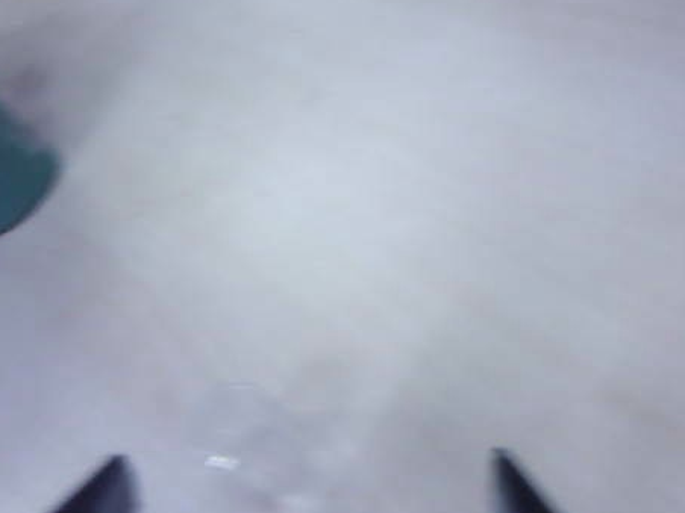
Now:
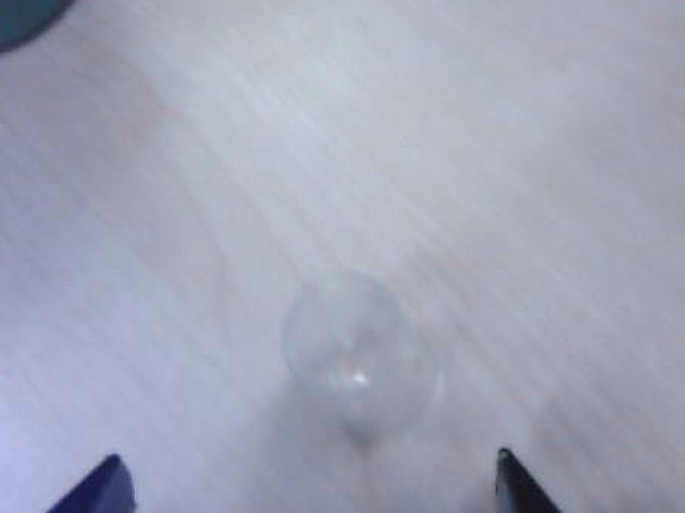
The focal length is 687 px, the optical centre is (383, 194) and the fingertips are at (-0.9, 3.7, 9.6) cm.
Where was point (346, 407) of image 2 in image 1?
[250, 483]
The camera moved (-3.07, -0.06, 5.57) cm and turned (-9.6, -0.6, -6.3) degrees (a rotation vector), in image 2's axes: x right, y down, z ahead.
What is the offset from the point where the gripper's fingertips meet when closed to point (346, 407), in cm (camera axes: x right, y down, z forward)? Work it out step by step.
Match in image 1: (250, 483)
Lens distortion: small
With the camera's turn undone = (250, 483) rotated by (9.6, 0.6, 6.3) degrees = (241, 340)
Disparity in x = 241 - 346 = -105 px
Pixels from centre = 241 - 383 = -142 px
Depth = (focal length * move right - pixels from centre * move ahead) / disparity = (687 * (-3.07) - (-142) * 5.57) / (-105) = (-2109.09 - (-790.94)) / (-105) = -1318.15 / (-105) = 12.6 cm
Right of the camera = (x - centre x) * depth / focal length = (346 - 383) * 12.6 / 687 = -0.7 cm
Down from the camera = (y - centre y) * depth / focal length = (407 - 194) * 12.6 / 687 = 3.9 cm
From the fingertips = (right, down, depth) - fingertips = (-0.7, 3.9, 12.6) - (-0.9, 3.7, 9.6) = (0.2, 0.2, 3.0) cm
Would the fingertips close on that exact spot? no
